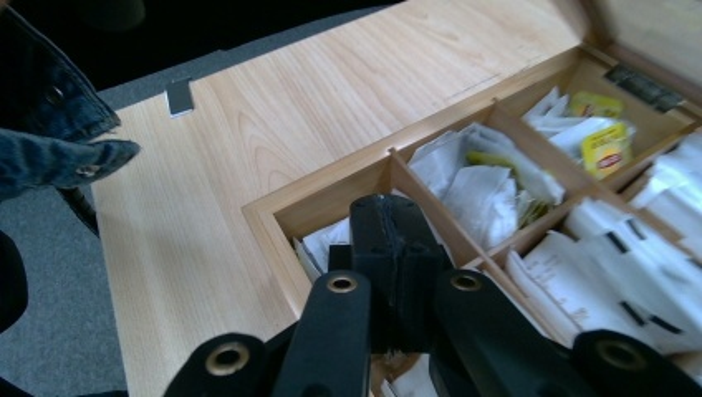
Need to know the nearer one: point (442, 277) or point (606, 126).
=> point (442, 277)
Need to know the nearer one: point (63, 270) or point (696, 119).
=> point (696, 119)
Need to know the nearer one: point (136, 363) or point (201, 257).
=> point (136, 363)
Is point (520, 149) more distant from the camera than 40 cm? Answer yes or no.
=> no
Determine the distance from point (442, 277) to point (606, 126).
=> about 18 cm
